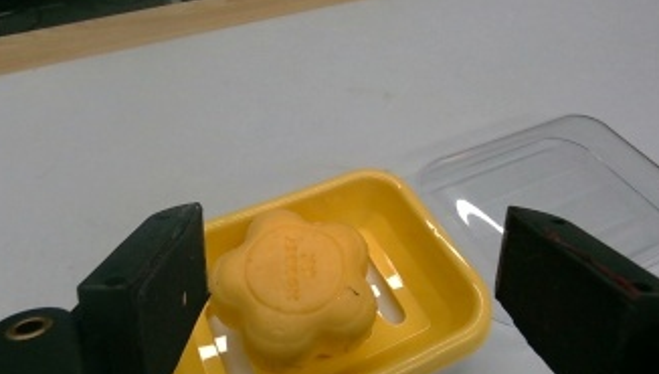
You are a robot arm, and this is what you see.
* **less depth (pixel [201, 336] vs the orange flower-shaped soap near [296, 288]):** the orange flower-shaped soap near [296, 288]
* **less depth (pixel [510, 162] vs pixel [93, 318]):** pixel [93, 318]
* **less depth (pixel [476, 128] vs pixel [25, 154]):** pixel [25, 154]
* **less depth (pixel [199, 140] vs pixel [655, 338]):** pixel [655, 338]
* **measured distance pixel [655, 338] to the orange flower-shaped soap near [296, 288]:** 10.7 cm
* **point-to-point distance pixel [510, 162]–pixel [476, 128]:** 3.3 cm
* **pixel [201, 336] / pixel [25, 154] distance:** 16.3 cm
